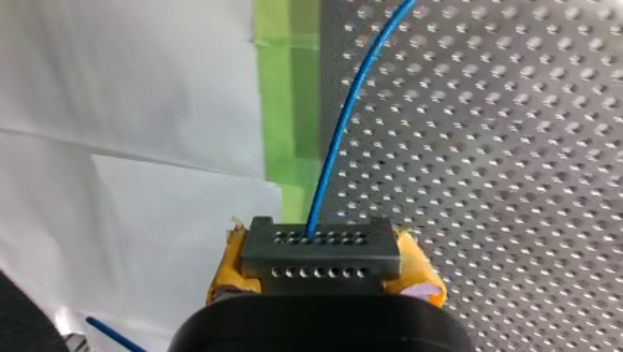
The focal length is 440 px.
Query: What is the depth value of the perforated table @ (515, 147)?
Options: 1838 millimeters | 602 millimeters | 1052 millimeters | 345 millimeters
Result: 345 millimeters
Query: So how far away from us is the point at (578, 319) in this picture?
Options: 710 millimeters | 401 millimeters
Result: 401 millimeters
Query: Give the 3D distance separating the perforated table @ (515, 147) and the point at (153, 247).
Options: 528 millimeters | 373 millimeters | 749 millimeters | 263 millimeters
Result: 373 millimeters
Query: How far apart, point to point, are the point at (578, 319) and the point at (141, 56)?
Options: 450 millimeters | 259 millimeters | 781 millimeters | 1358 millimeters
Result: 450 millimeters
